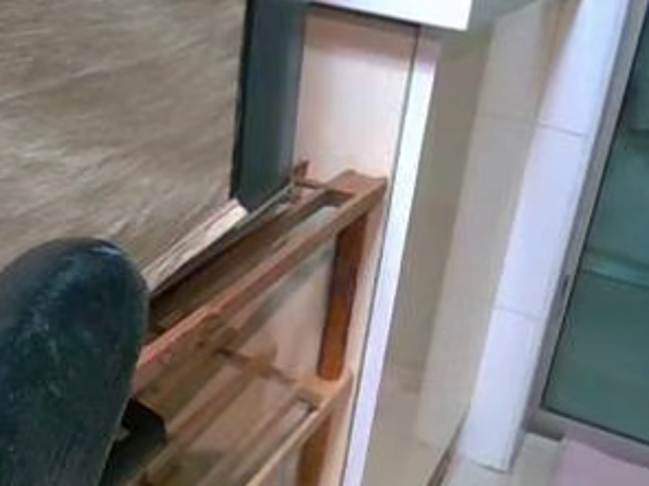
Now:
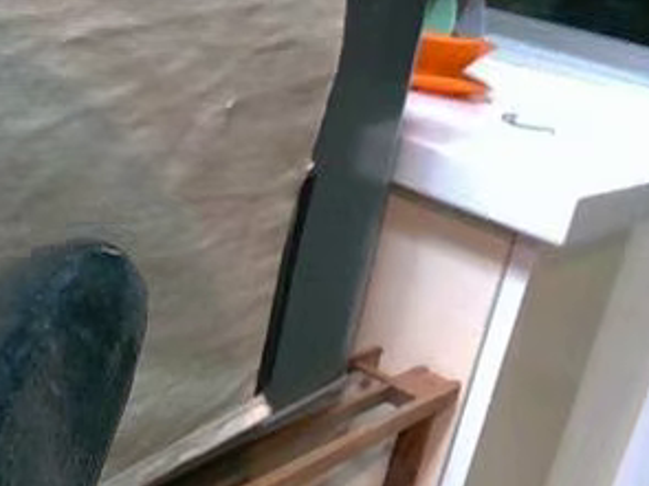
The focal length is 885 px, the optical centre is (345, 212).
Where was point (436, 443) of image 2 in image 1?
[372, 237]
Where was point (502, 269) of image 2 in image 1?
[410, 65]
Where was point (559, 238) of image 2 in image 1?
[463, 23]
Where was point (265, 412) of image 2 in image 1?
[240, 213]
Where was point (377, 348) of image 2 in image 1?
[303, 161]
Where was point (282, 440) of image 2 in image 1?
[248, 247]
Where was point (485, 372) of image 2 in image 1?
[405, 165]
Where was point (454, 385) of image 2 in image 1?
[382, 181]
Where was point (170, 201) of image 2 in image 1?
[154, 1]
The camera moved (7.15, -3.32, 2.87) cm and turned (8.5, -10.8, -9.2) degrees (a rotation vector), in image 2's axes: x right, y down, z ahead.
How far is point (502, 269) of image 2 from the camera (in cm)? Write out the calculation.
Same point in image 1: (410, 65)
Lens distortion: small
Without the rotation = (410, 65) rotated by (-8.5, 10.8, 9.2) degrees = (593, 221)
Disparity in x = 593 - 502 = 91 px
Pixels from centre = 593 - 345 = 248 px
Depth = (focal length × move right - pixels from centre × move ahead) / disparity = (885 × 7.15 - 248 × 2.87) / 91 = (6327.75 - 711.76) / 91 = 5615.99 / 91 = 61.7 cm
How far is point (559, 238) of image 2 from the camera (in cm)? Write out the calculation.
Same point in image 1: (463, 23)
Lens distortion: small
Without the rotation = (463, 23) rotated by (-8.5, 10.8, 9.2) degrees = (654, 187)
Disparity in x = 654 - 559 = 95 px
Pixels from centre = 654 - 345 = 309 px
Depth = (focal length × move right - pixels from centre × move ahead) / disparity = (885 × 7.15 - 309 × 2.87) / 95 = (6327.75 - 886.83) / 95 = 5440.92 / 95 = 57.3 cm
